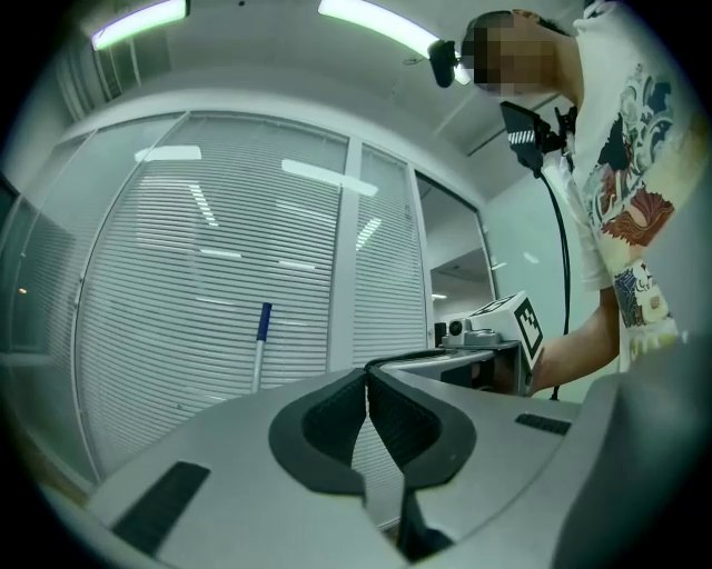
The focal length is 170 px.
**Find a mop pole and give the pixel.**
<257, 357>

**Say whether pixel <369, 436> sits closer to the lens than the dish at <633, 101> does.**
I can't see the dish here.

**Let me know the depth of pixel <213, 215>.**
53.3 cm

